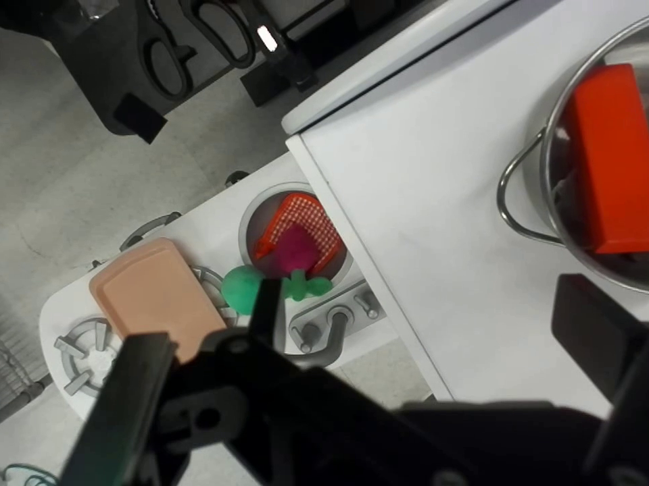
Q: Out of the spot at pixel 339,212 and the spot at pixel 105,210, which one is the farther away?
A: spot at pixel 105,210
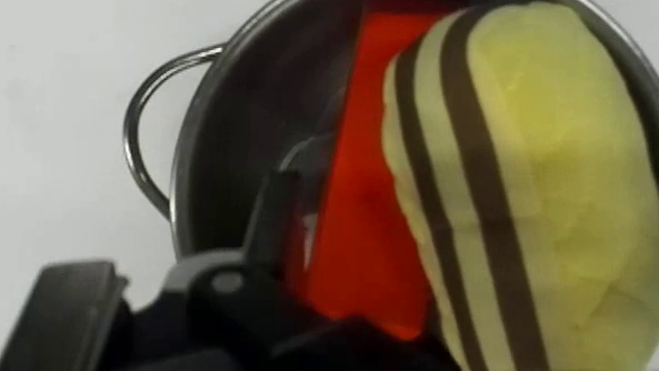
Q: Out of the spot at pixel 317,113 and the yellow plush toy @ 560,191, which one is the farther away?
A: spot at pixel 317,113
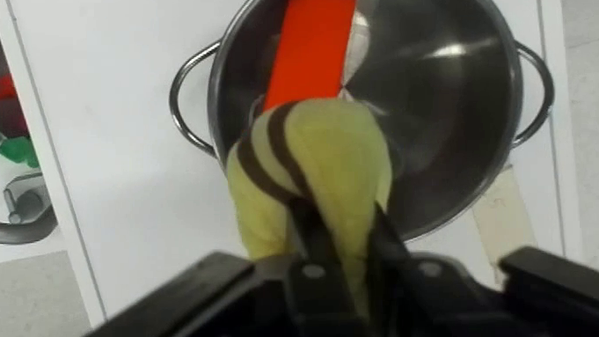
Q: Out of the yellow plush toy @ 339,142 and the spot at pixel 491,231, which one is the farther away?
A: spot at pixel 491,231
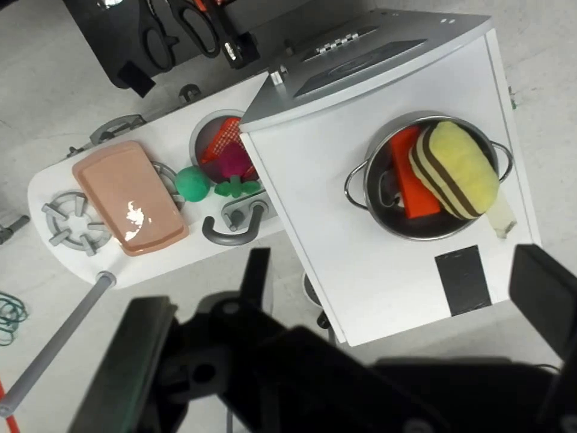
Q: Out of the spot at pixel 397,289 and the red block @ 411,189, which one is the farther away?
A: spot at pixel 397,289
